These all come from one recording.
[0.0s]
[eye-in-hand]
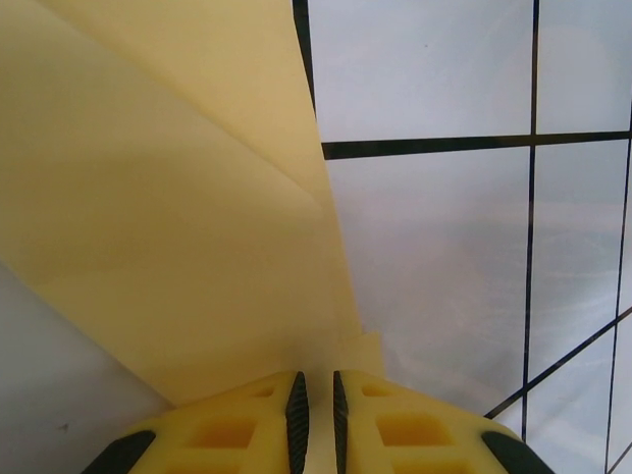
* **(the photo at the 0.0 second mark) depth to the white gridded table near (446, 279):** 0.125 meters
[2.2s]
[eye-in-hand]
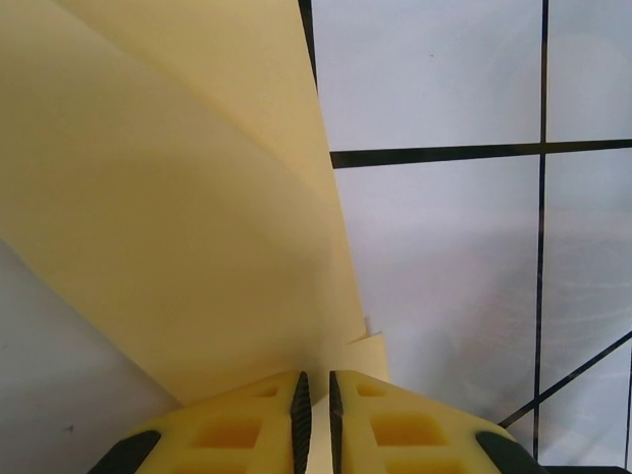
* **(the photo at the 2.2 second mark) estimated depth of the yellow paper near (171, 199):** 0.072 meters
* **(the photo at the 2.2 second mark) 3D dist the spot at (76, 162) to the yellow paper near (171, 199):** 0.016 meters
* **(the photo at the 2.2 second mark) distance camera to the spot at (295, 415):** 0.072 meters
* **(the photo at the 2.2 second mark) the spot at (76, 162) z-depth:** 0.063 meters
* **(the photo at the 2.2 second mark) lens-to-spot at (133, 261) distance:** 0.070 meters
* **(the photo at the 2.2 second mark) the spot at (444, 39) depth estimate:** 0.112 meters
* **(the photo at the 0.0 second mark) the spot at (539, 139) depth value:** 0.151 meters
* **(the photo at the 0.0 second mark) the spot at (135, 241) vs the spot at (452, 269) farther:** The spot at (452, 269)
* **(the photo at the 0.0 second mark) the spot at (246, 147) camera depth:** 0.080 meters
